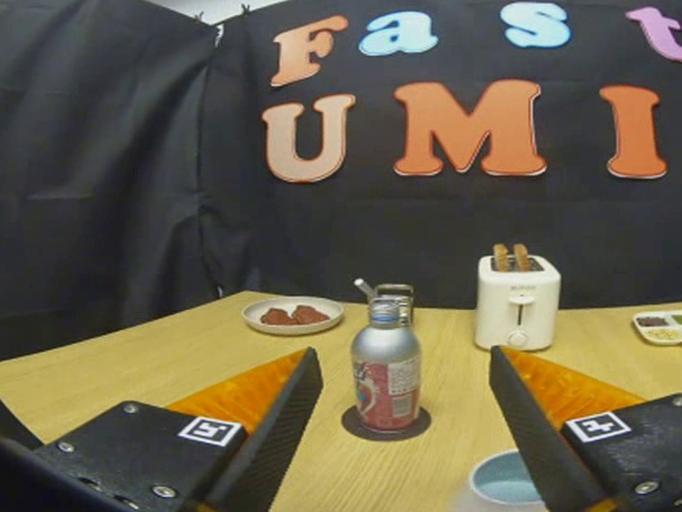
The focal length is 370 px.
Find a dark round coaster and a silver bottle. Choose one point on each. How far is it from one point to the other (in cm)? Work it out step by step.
Dark round coaster: pixel (387, 433), depth ~ 35.6 cm
Silver bottle: pixel (386, 374), depth ~ 33.8 cm
Difference across the image ~ 10.2 cm
Depth difference = 35.6 - 33.8 = 1.8 cm
Distance = sqrt(difference across the image**2 + depth difference**2) = sqrt(10.2**2 + 1.8**2) = 10.4 cm
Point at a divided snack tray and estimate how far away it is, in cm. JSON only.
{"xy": [676, 327], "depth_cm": 52.1}
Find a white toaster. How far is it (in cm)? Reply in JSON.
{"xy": [517, 301], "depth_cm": 51.7}
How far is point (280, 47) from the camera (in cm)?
111.6
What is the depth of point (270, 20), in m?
1.126
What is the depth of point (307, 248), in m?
1.143
